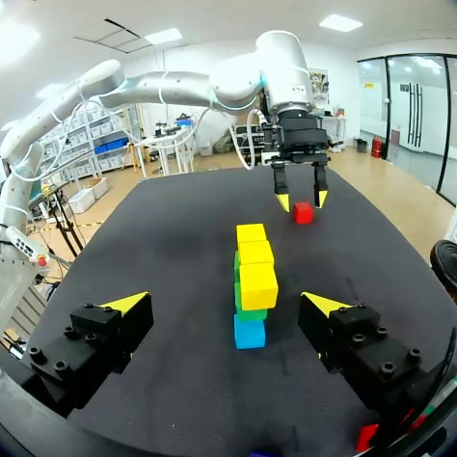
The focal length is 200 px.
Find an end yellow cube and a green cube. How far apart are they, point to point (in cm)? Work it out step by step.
End yellow cube: pixel (253, 231), depth: about 22.1 cm
Green cube: pixel (244, 315), depth: about 18.6 cm
Offset across the image: about 8.2 cm
Depth offset = 22.1 - 18.6 = 3.5 cm
Straight-line distance = sqrt(offset across the image^2 + depth offset^2) = sqrt(8.2^2 + 3.5^2) = 8.9 cm
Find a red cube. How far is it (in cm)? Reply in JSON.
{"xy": [302, 209], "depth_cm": 36.9}
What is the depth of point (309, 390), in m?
0.14
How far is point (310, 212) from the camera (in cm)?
37.2
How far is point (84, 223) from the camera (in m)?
2.06
